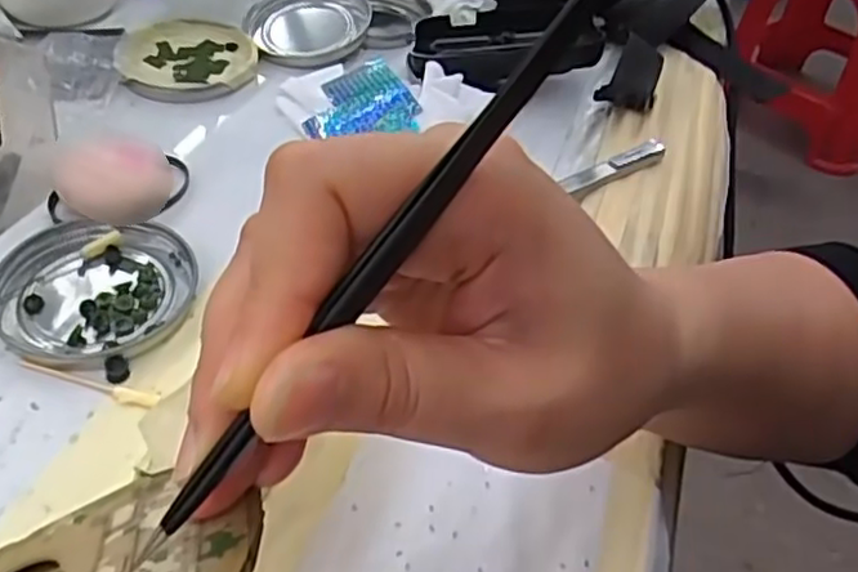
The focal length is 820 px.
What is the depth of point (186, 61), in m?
0.480
